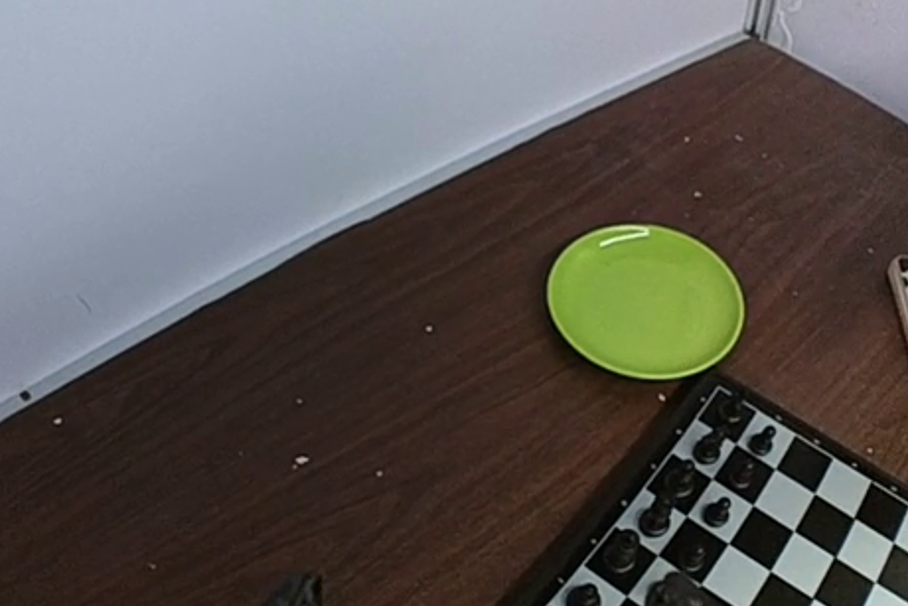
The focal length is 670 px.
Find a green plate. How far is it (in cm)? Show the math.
Position in the image: (644, 301)
Edge pixels: (549, 302), (743, 302)
Apparent size = 743 - 549 = 194 px
Real size ≈ 15.1 cm
Distance = focal length * real size / apparent size = 670 * 15.1 / 194 = 52.1 cm
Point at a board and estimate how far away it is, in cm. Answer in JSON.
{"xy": [824, 567], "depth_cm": 33.7}
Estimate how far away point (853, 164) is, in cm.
61.8
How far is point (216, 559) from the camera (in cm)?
37.4
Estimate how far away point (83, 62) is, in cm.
38.0
